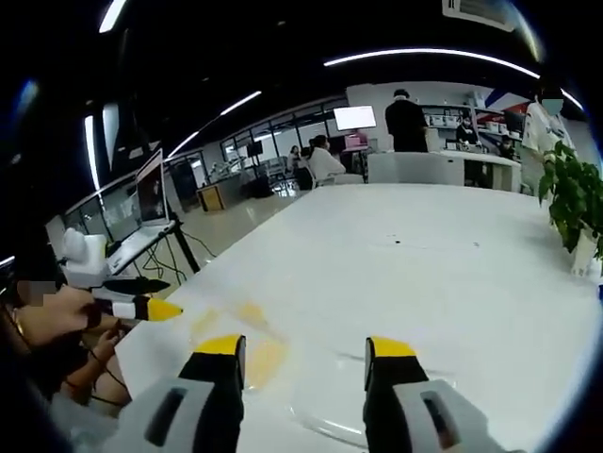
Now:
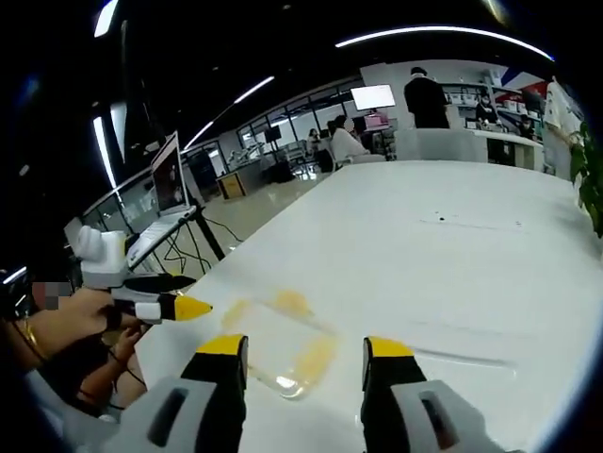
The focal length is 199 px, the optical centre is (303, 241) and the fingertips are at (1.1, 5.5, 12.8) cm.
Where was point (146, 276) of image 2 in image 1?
[124, 279]
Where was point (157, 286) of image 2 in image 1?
[134, 288]
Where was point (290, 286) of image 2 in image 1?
[255, 298]
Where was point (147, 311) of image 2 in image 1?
[123, 311]
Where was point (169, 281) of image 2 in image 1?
[144, 284]
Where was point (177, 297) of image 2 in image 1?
[150, 299]
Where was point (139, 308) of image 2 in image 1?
[116, 307]
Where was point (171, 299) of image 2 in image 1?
[144, 300]
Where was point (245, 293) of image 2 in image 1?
[215, 303]
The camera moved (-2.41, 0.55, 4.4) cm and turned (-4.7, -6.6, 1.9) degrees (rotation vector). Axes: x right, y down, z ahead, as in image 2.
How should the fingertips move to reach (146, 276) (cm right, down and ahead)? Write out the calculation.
Match in image 1: (124, 279)
Lens distortion: too large to triangulate
Depth ~ 19.5 cm
Right of the camera ~ -20.3 cm
Down from the camera ~ 4.5 cm
From the fingertips = (right, down, depth) - fingertips = (-20.3, 4.5, 19.5) - (1.1, 5.5, 12.8) = (-21.4, -1.0, 6.7) cm
Between the fingers? no
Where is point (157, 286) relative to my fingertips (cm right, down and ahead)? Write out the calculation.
Match in image 1: (134, 288)
Lens distortion: too large to triangulate
Depth ~ 20.0 cm
Right of the camera ~ -18.6 cm
Down from the camera ~ 5.7 cm
From the fingertips = (right, down, depth) - fingertips = (-18.6, 5.7, 20.0) - (1.1, 5.5, 12.8) = (-19.7, 0.2, 7.2) cm
Between the fingers? no
